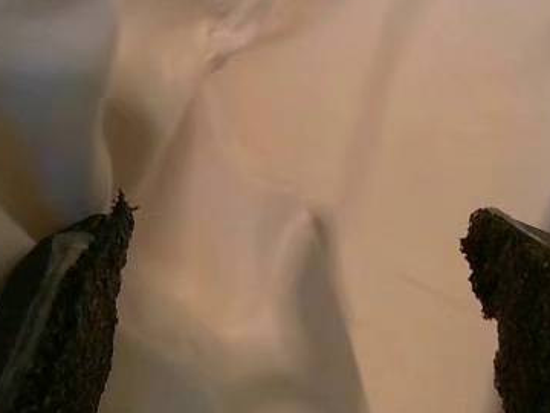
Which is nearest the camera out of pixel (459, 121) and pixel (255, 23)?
pixel (255, 23)

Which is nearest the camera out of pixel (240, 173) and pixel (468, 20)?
pixel (240, 173)

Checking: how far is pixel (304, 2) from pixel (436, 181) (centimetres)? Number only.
7.1

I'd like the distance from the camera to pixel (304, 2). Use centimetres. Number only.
19.7

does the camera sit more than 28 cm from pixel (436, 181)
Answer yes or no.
No

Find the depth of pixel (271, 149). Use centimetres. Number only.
18.4

